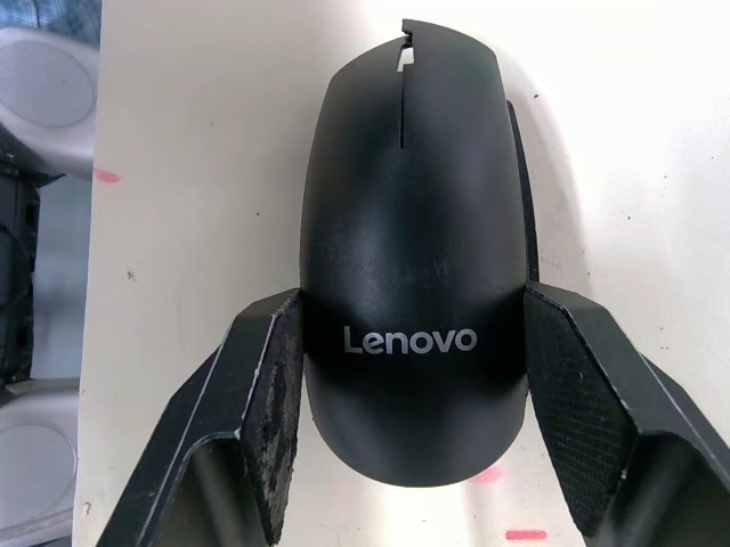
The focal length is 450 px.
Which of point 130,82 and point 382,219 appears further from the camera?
point 130,82

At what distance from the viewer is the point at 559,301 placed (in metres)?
0.080

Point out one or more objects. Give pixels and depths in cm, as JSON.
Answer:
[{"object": "mouse cover", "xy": [405, 228], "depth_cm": 8.8}]

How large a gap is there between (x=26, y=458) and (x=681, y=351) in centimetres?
33.7

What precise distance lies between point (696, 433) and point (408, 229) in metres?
0.055

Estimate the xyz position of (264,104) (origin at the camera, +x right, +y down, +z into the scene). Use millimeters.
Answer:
(-32, -53, 143)

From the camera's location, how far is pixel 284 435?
0.244ft

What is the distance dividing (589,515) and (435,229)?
5.4 centimetres

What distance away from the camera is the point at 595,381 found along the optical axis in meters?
0.063

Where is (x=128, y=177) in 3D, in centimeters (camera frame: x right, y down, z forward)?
(-7.6, -3.0, 14.3)

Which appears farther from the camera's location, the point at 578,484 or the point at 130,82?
the point at 130,82

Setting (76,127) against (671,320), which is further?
(76,127)

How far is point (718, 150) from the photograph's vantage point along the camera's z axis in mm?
132

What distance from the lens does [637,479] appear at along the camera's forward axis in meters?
0.057

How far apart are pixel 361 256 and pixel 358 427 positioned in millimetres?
35

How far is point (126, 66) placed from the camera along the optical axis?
5.82 inches

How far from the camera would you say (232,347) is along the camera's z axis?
6.9cm

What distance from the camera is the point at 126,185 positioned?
143 mm
